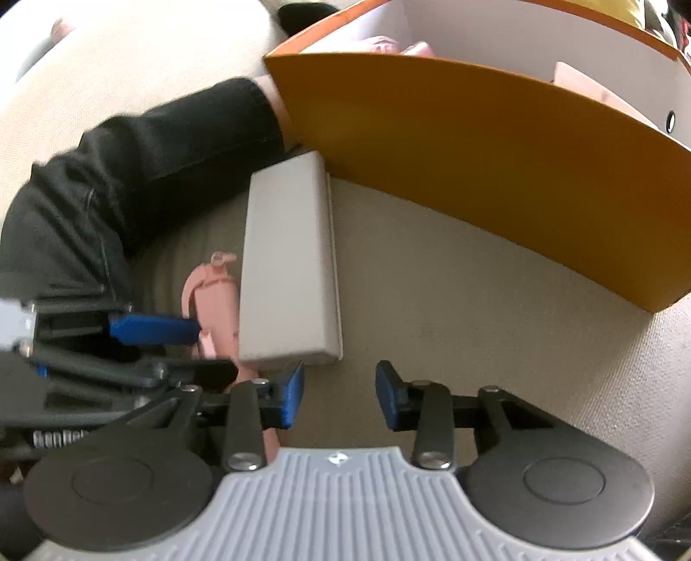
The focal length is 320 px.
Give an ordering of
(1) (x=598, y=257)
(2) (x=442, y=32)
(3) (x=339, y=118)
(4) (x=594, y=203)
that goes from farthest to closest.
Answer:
(2) (x=442, y=32), (3) (x=339, y=118), (1) (x=598, y=257), (4) (x=594, y=203)

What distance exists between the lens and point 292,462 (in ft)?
0.184

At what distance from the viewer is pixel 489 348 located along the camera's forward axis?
0.170 meters

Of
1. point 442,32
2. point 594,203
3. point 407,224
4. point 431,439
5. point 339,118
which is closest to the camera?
point 431,439

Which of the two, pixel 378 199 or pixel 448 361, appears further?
pixel 378 199

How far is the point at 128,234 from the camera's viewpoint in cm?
21.4

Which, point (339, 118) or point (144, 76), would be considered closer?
point (339, 118)

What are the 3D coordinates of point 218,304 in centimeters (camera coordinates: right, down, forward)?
(-8.3, 0.6, 20.7)

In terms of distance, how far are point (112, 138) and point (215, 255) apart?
137 millimetres

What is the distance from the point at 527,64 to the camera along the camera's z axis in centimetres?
23.5

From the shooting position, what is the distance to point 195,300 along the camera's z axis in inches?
8.15

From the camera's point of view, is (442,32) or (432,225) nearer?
(432,225)

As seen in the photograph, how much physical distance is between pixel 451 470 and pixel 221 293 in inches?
7.51

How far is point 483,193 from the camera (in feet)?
0.585

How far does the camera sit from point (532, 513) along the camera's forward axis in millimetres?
38

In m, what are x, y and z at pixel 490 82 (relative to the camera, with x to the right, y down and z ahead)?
(0.067, -0.096, 0.113)

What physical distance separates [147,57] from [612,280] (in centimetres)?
47.9

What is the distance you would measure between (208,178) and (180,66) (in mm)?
185

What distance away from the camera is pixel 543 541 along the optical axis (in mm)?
32

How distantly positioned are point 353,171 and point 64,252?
8.79 inches

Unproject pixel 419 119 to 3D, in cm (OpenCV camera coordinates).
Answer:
(4.2, -9.8, 15.9)

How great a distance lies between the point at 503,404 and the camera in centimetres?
8.0

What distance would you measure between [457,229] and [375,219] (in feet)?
0.197
